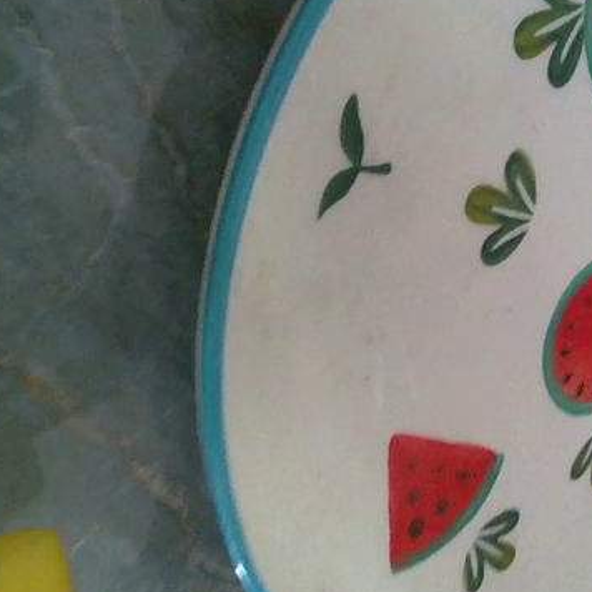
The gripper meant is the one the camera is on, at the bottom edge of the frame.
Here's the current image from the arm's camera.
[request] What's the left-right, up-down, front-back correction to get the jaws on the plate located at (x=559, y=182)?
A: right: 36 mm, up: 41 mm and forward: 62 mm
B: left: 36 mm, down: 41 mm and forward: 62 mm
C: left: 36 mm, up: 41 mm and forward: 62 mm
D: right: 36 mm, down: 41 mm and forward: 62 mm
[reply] A
